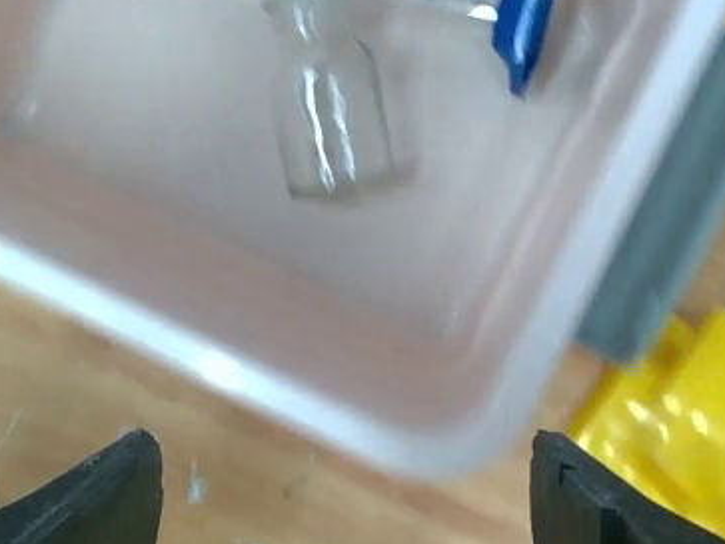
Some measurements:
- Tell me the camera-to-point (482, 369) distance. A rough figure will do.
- 27 cm
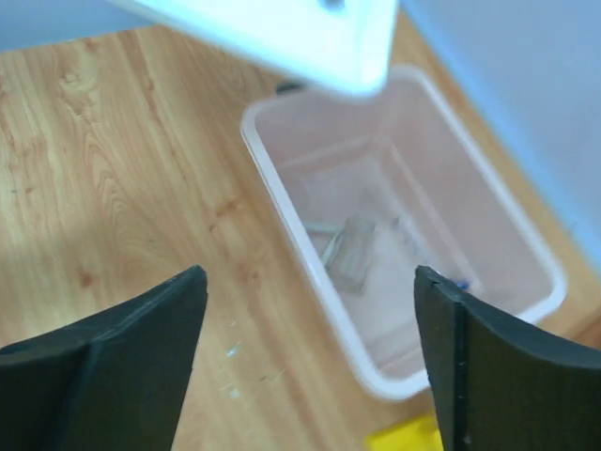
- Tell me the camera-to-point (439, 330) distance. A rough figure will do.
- 11 cm
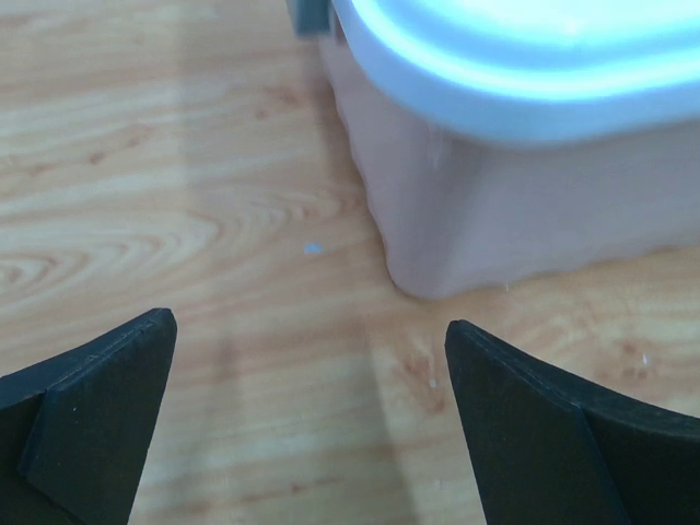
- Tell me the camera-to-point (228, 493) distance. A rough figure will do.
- 18 cm
